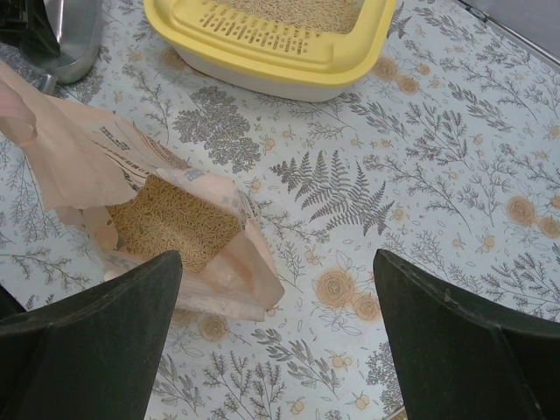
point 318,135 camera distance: 44.4 centimeters
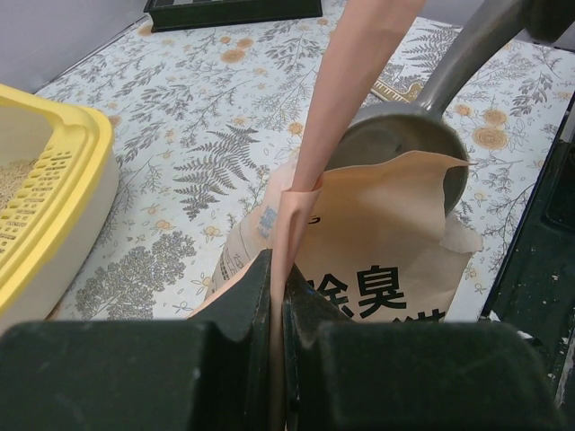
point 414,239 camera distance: 14.8 centimeters
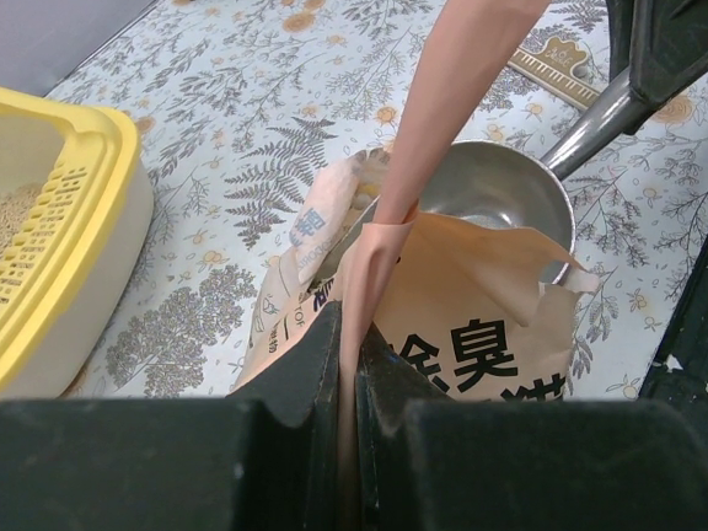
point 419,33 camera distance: 51.7 centimeters
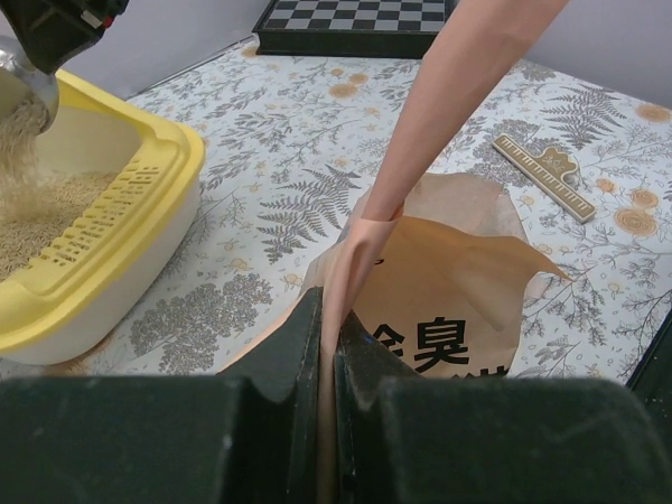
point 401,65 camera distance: 67.5 centimeters
